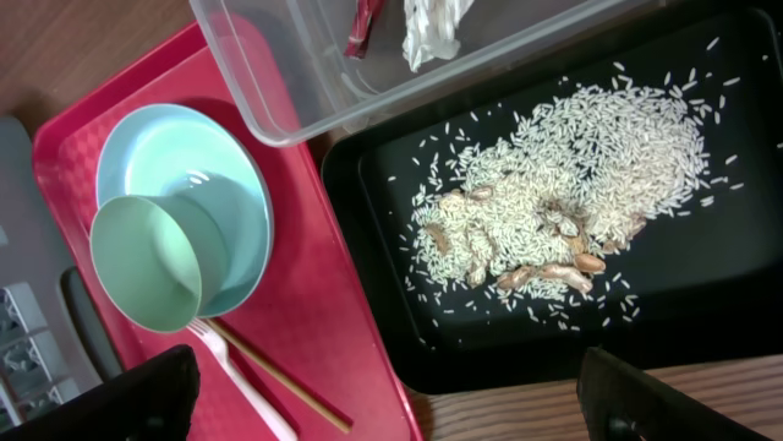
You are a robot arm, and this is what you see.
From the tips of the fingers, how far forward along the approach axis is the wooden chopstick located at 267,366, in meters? 0.202 m
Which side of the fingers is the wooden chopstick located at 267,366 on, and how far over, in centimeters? left 11.2 cm
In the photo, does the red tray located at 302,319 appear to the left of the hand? yes
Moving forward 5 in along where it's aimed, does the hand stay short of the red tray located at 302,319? yes
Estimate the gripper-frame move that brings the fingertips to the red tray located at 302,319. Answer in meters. left 0.075 m, down 0.149 m, forward 0.204 m
